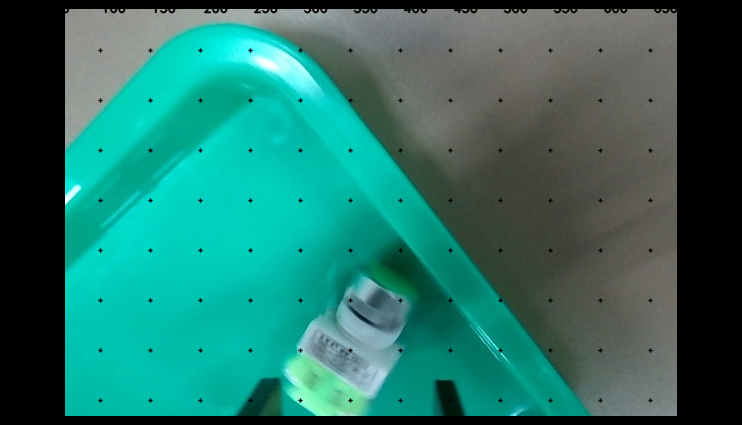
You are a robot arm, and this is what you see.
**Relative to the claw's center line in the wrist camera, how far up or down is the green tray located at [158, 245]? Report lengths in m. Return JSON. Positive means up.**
{"up_m": 0.056}

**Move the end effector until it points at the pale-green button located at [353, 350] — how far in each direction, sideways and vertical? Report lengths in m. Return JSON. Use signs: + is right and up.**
{"right_m": -0.003, "up_m": 0.014}

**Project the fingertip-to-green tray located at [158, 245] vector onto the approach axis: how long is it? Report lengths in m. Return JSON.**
{"result_m": 0.031}

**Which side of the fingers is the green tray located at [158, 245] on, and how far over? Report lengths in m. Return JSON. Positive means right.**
{"right_m": -0.089}

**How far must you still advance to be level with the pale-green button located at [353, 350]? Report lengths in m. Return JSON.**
{"result_m": 0.018}

